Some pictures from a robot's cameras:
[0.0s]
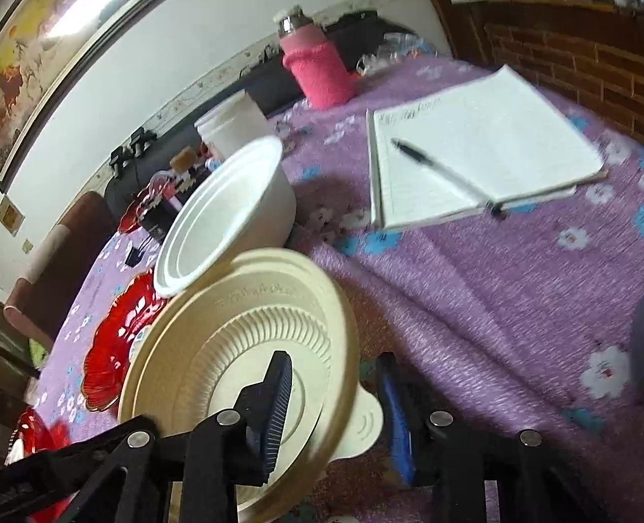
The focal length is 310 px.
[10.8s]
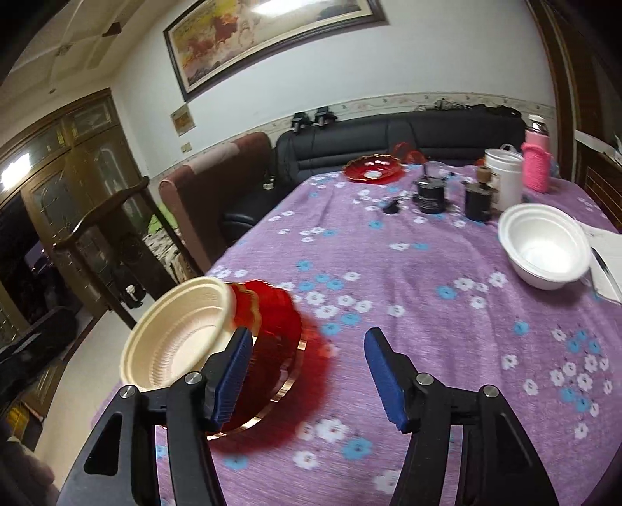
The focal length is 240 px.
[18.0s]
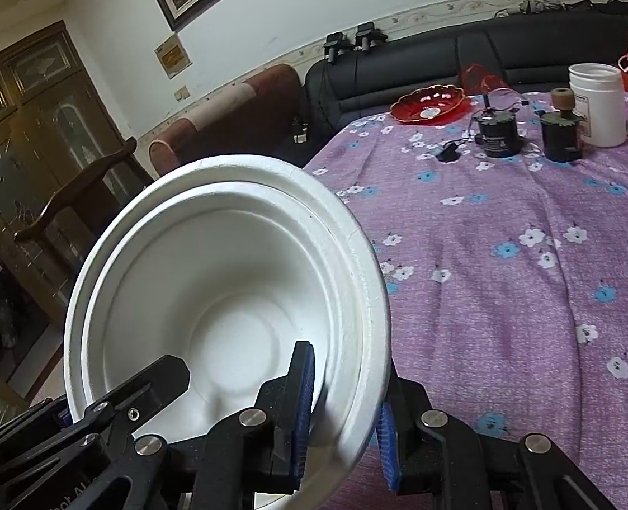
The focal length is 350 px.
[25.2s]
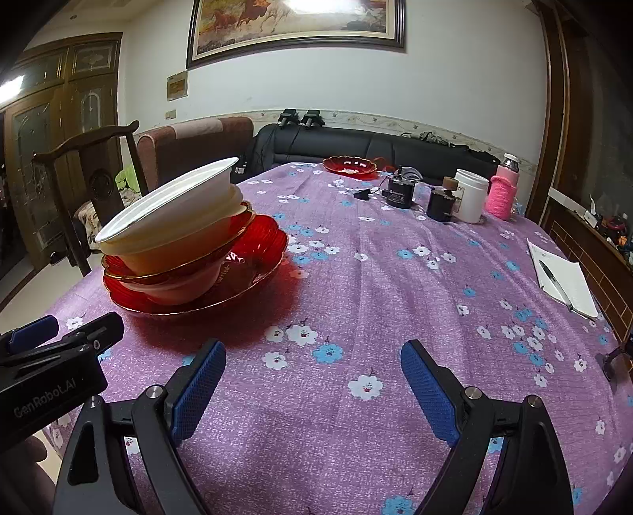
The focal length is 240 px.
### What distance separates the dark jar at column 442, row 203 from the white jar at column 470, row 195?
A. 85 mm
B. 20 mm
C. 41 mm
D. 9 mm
A. 85 mm

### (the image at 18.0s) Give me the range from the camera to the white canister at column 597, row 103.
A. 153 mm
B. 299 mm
B. 299 mm

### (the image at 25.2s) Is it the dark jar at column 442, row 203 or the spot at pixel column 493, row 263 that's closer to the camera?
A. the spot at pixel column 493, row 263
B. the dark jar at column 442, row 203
A. the spot at pixel column 493, row 263

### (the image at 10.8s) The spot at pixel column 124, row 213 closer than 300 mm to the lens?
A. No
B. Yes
A. No

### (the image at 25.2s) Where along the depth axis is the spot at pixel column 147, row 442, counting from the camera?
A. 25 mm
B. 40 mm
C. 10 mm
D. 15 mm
B. 40 mm

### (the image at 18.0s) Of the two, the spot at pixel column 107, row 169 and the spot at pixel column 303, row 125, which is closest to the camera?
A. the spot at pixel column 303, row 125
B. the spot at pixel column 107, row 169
B. the spot at pixel column 107, row 169

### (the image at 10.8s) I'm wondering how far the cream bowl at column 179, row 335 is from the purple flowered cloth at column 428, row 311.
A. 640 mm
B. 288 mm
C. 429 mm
B. 288 mm

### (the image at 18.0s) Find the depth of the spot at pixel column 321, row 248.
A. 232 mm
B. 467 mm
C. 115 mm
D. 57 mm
C. 115 mm

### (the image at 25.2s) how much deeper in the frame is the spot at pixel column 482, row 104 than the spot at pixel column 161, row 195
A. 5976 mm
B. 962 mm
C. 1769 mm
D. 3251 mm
B. 962 mm

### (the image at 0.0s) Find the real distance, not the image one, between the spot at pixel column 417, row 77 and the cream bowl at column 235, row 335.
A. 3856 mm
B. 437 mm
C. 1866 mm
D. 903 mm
B. 437 mm

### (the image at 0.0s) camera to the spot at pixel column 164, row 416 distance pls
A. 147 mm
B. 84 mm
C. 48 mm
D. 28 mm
A. 147 mm

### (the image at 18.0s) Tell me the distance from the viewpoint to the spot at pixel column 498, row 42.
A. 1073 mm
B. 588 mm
A. 1073 mm

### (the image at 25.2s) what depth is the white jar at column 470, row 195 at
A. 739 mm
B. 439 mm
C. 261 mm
B. 439 mm

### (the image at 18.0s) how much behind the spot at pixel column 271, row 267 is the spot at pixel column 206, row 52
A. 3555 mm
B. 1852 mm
B. 1852 mm

